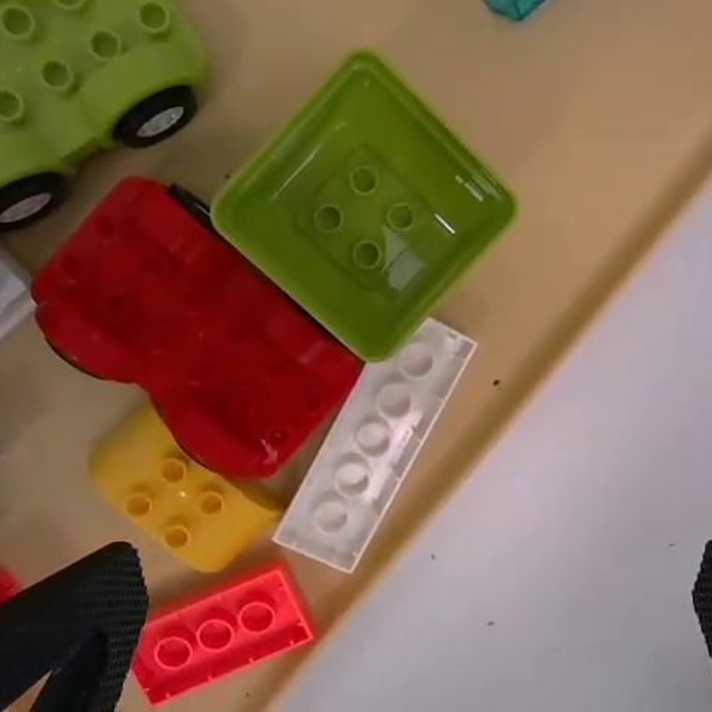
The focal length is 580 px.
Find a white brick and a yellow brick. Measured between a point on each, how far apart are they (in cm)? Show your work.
White brick: at (374, 445), depth ~ 20.6 cm
Yellow brick: at (178, 496), depth ~ 19.1 cm
Offset in the image plane ~ 6.5 cm
Depth offset = 20.6 - 19.1 = 1.5 cm
Straight-line distance = sqrt(offset in the image plane**2 + depth offset**2) = sqrt(6.5**2 + 1.5**2) = 6.7 cm
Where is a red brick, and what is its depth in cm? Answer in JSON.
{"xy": [224, 632], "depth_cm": 21.2}
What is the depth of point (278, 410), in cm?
18.8
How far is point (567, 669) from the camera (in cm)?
25.0
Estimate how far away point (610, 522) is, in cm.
24.1
